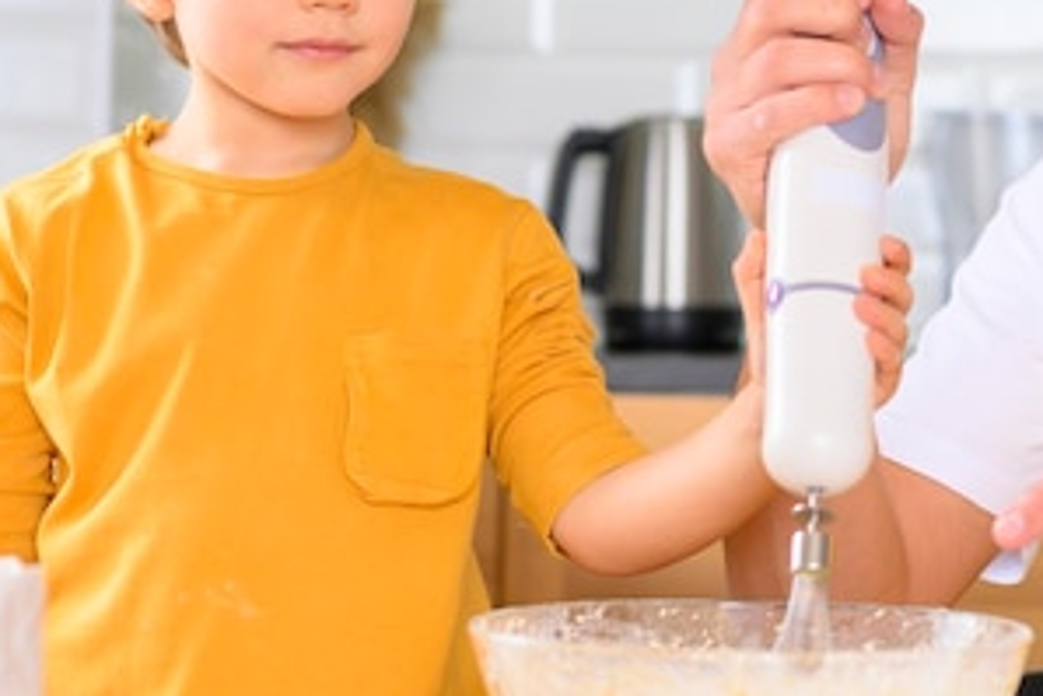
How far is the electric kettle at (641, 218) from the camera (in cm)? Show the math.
Endpoints: (644, 116), (644, 351)
Actual size ~ 25.8 cm
Size in pixels = 351 - 116 = 235 px
Focal length ~ 2710 px
Distance from the camera = focal length * actual size / size in pixels = 2710 * 25.8 / 235 = 297.5 cm
